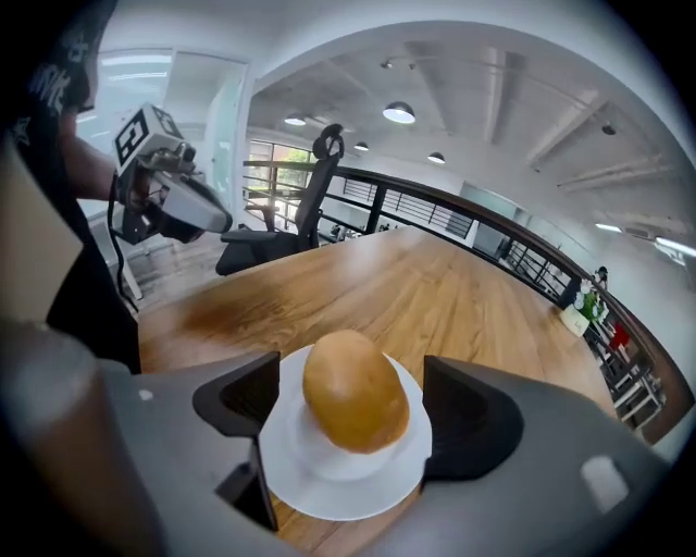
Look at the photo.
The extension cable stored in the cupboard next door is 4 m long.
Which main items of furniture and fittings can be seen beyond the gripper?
A wooden table, an office chair, railings and ceiling lamps.

i need the depth for the point seen at x=353, y=390
Use inches. Leave out the unit.
3.2

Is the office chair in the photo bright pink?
No, the office chair is black.

For this image, determine the depth of the spot at x=361, y=301. Use inches. Leave out the unit.
9.7

How do the spot at x=235, y=245 and the spot at x=245, y=288 compare, which is closer to the camera?
spot at x=245, y=288

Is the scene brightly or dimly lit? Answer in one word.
Brightly

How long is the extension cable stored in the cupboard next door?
4 m

